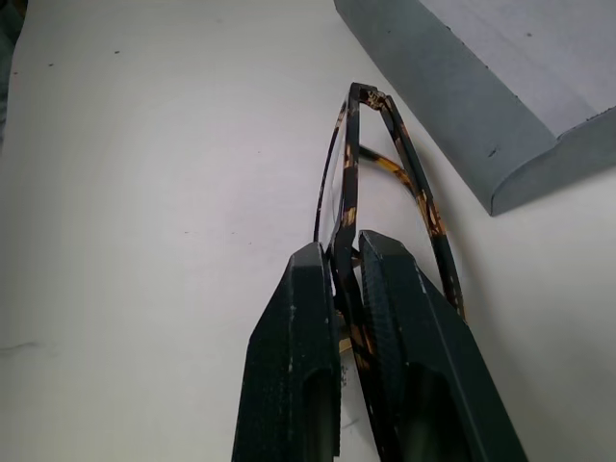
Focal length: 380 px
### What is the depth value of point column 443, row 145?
Point column 443, row 145 sits 5.2 in from the camera.

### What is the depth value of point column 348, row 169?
Point column 348, row 169 sits 4.0 in from the camera.

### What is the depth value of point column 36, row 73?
Point column 36, row 73 sits 7.7 in from the camera.

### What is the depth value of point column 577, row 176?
Point column 577, row 176 sits 4.8 in from the camera.

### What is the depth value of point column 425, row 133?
Point column 425, row 133 sits 5.5 in from the camera.

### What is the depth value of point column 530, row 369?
Point column 530, row 369 sits 3.7 in from the camera.

